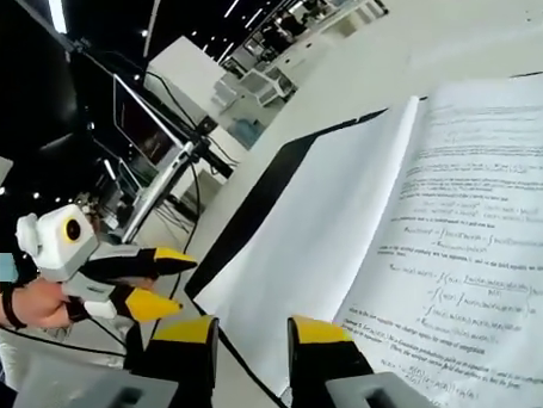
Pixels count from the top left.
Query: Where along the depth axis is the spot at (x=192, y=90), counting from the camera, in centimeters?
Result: It's 396.1 cm away.
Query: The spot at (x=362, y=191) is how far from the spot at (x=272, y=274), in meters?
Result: Around 0.113 m, point to point.
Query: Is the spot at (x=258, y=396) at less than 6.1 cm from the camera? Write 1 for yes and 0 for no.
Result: 0
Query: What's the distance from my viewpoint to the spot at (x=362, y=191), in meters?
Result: About 0.213 m from the camera.
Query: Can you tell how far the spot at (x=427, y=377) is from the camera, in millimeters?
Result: Roughly 79 mm.
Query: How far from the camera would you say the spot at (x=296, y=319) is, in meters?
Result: Somewhere near 0.108 m.
